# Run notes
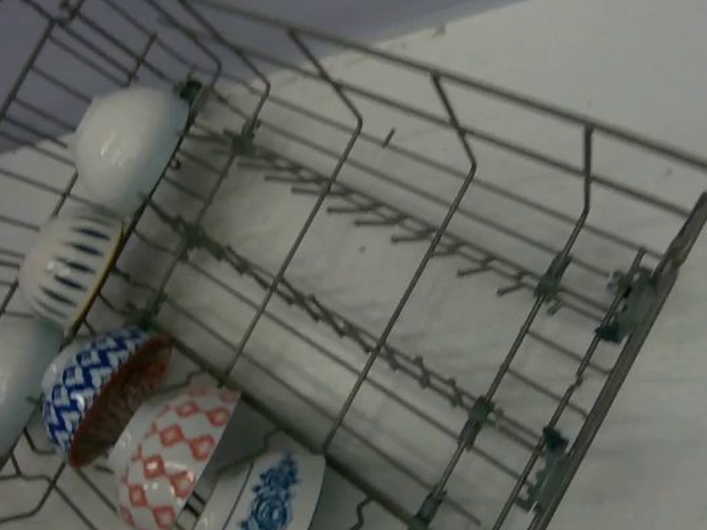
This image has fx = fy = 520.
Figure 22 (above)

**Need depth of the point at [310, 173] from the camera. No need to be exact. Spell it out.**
Four hundred six millimetres.

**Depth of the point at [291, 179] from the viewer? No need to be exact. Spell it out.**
Four hundred ten millimetres.

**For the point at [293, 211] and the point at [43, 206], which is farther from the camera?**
The point at [43, 206].

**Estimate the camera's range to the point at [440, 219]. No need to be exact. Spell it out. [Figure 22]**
Three hundred sixty-one millimetres.

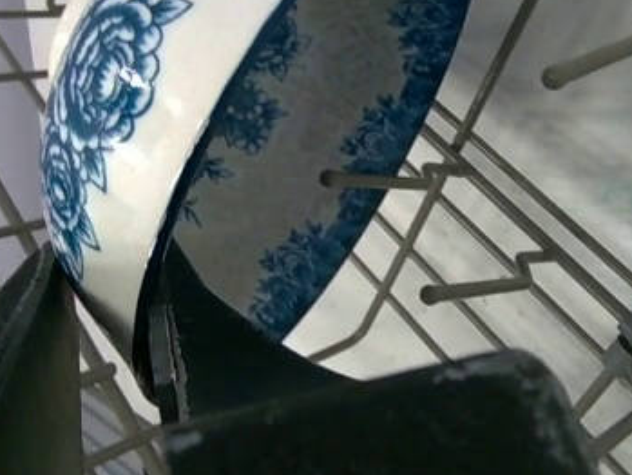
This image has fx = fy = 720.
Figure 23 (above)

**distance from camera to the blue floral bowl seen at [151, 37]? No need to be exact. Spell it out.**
One hundred nine millimetres.

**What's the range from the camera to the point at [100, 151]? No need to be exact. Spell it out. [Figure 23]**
One hundred fourteen millimetres.

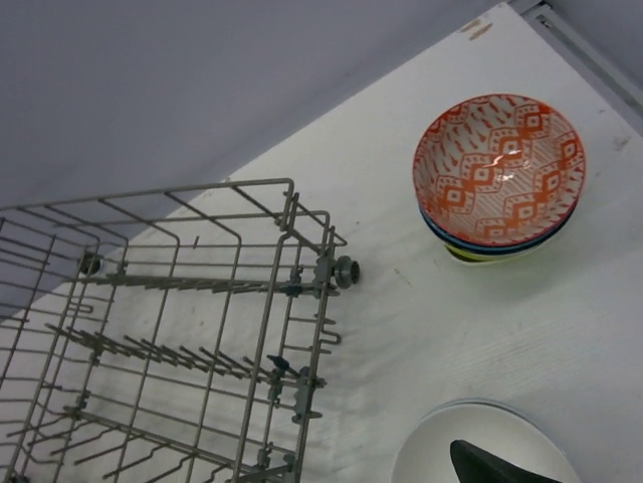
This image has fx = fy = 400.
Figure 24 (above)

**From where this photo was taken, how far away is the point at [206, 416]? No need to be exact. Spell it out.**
Four hundred forty millimetres.

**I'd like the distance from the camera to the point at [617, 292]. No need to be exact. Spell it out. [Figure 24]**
Three hundred thirty millimetres.

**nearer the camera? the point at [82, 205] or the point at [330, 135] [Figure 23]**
The point at [82, 205].

